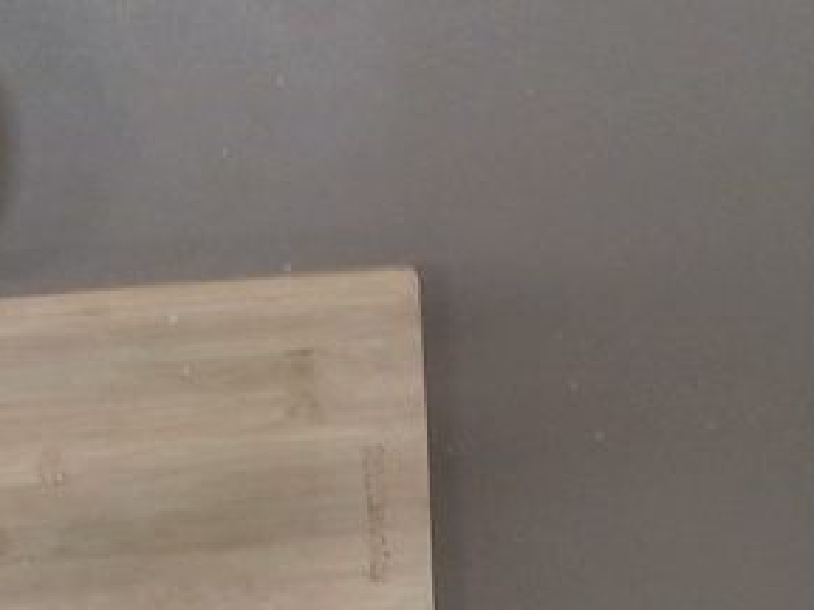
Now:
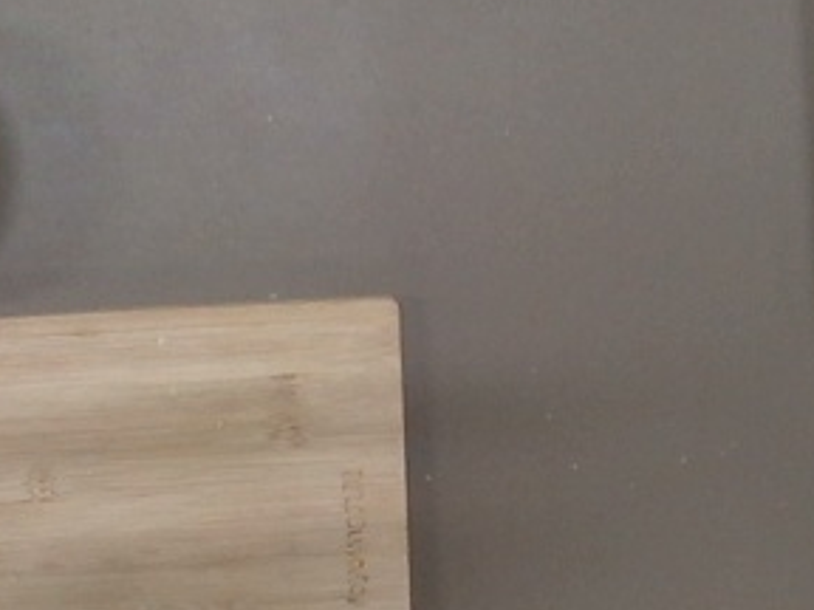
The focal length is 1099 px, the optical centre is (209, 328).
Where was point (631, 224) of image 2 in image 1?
[659, 184]
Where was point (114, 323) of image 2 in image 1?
[123, 301]
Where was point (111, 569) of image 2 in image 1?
[127, 552]
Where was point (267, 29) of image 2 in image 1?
out of view
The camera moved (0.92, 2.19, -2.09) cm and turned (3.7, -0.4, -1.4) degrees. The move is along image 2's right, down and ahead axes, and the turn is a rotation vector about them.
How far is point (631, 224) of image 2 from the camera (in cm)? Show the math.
In image 1: (659, 184)
Lens distortion: small
Corrected for the turn = (659, 184) rotated by (-3.7, 0.4, 1.4) degrees = (668, 266)
Parallax in y = 266 - 224 = 42 px
Pixels from centre = 266 - 328 = -62 px
Depth = (focal length × move down - pixels from centre × move ahead) / parallax = (1099 × 2.19 - (-62) × (-2.09)) / 42 = (2406.81 - 129.58) / 42 = 2277.23 / 42 = 54.2 cm
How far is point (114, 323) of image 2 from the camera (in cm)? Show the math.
In image 1: (123, 301)
Lens distortion: small
Corrected for the turn = (123, 301) rotated by (-3.7, 0.4, 1.4) degrees = (130, 370)
Parallax in y = 370 - 323 = 47 px
Pixels from centre = 370 - 328 = 42 px
Depth = (focal length × move down - pixels from centre × move ahead) / parallax = (1099 × 2.19 - 42 × (-2.09)) / 47 = (2406.81 - (-87.78)) / 47 = 2494.59 / 47 = 53.1 cm
